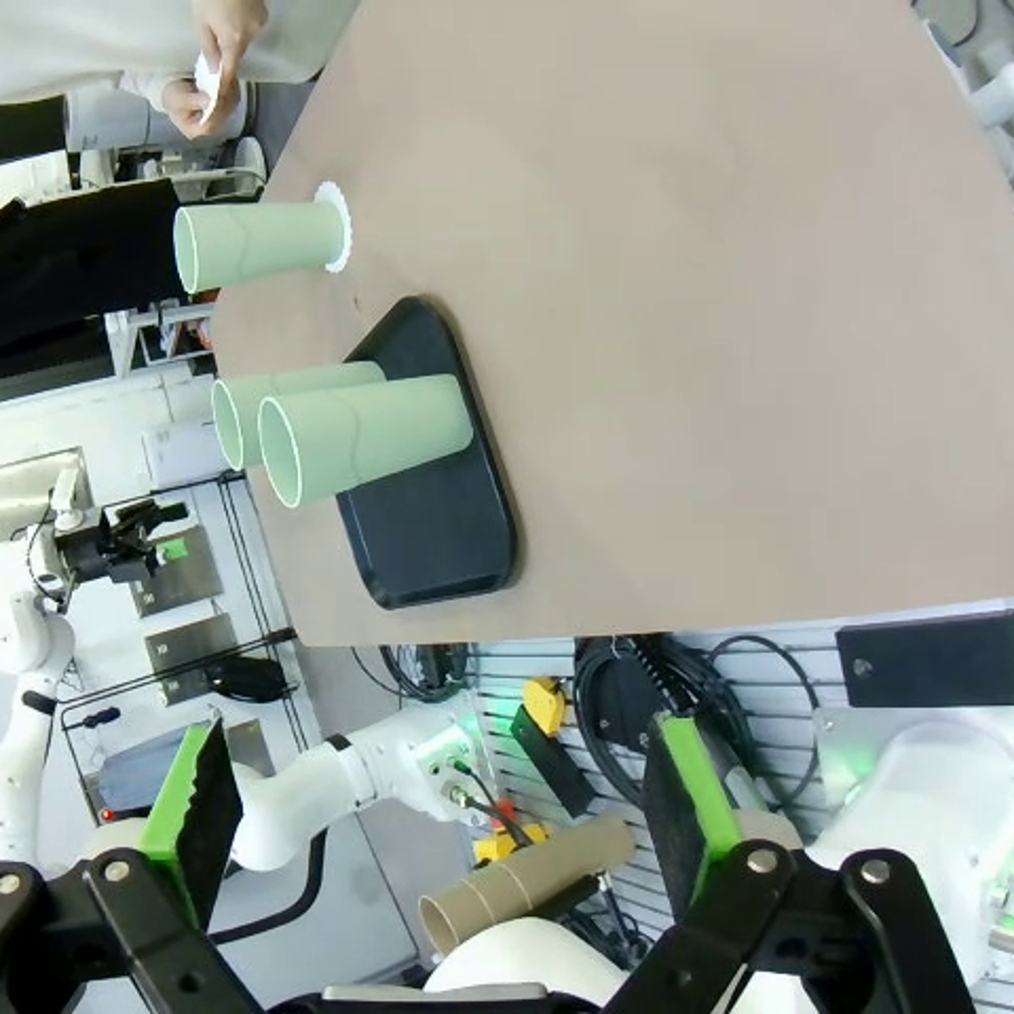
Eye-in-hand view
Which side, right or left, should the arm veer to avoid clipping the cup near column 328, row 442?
right
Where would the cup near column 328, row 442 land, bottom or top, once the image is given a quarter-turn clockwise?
top
